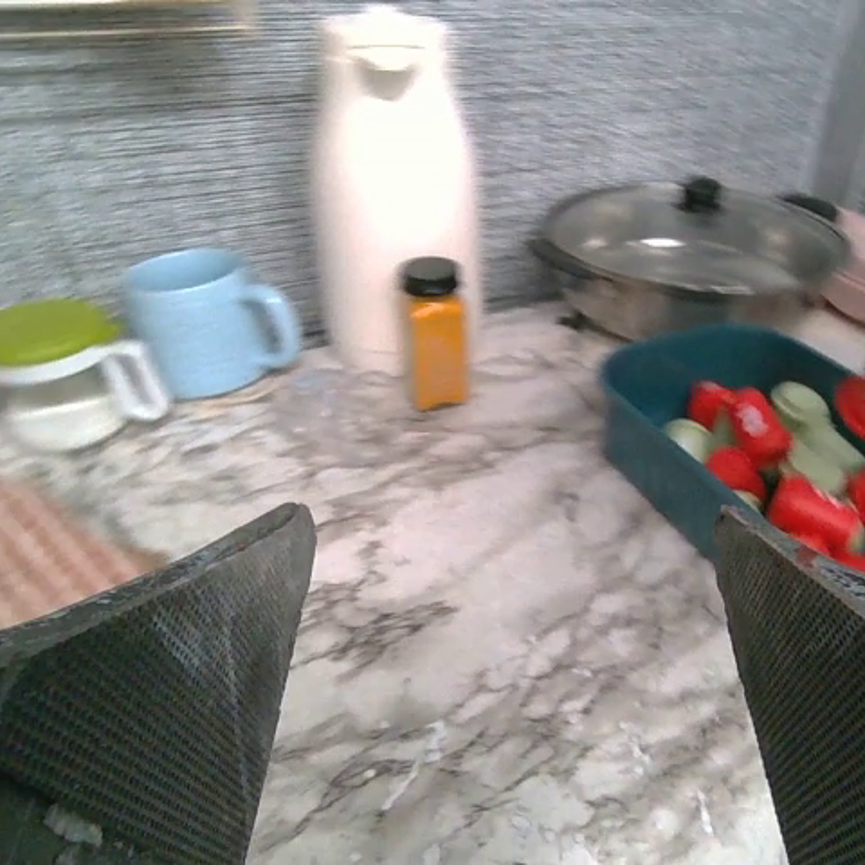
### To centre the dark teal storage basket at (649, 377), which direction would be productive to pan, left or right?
right

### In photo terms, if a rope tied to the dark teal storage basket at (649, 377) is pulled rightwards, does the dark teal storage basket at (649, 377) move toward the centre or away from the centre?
away from the centre

